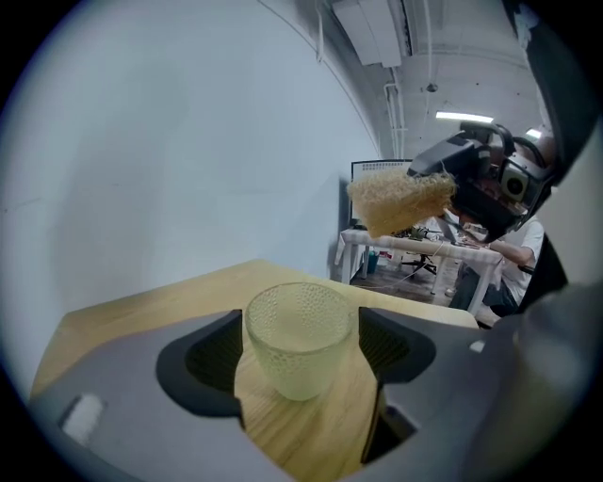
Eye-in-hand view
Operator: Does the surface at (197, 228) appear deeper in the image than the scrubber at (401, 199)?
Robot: Yes
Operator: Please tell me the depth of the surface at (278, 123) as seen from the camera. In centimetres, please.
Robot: 47.6cm
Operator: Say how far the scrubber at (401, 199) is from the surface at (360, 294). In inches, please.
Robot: 8.6in
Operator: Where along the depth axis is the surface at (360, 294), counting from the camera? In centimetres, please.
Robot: 27.5cm
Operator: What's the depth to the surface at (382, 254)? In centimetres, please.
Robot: 207.0cm
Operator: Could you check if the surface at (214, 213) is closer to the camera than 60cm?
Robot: Yes
